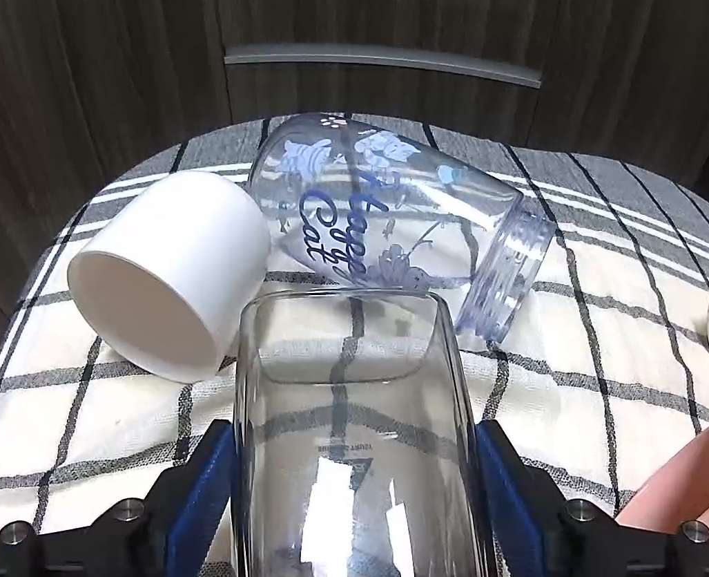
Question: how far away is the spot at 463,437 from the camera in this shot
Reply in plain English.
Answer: Roughly 0.106 metres.

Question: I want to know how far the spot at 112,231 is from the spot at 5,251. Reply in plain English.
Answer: The distance is about 0.782 metres.

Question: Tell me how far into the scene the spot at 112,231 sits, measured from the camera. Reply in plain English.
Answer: 0.125 metres.

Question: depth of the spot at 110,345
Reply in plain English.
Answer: I'd say 0.158 metres.

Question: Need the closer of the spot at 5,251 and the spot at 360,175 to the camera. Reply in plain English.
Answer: The spot at 360,175 is in front.

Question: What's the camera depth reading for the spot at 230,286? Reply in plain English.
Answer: Its depth is about 0.140 metres.

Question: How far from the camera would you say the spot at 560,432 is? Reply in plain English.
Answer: The camera is 0.148 metres from the spot at 560,432.

